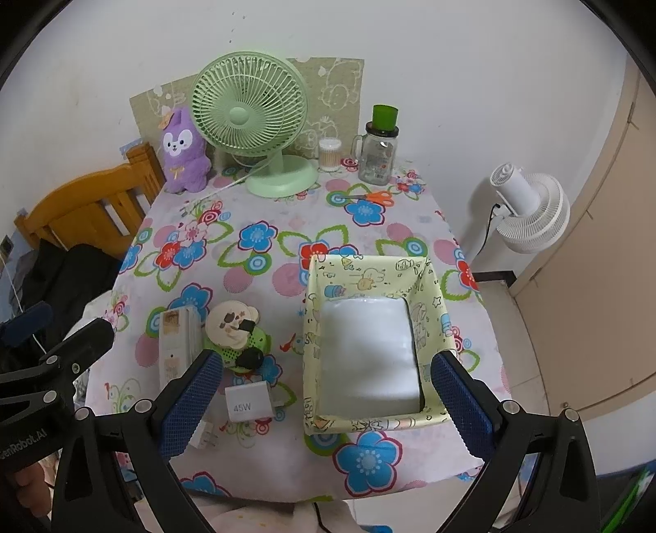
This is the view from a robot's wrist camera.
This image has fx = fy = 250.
**Is pixel (388, 119) or is pixel (311, 486) the farther one from the camera?**
Pixel (388, 119) is farther.

**Is pixel (444, 156) or is pixel (227, 91) the farther one from the camera?**
Pixel (444, 156) is farther.

**Is pixel (236, 153) or is pixel (535, 328) the farther one from the camera?**
Pixel (535, 328) is farther.

**At what distance from the camera does pixel (350, 156) appear? [millimeters]**
About 645 mm from the camera.

**Pixel (388, 119) is how far from pixel (444, 156)? [millimeters]**
That's roughly 324 mm.

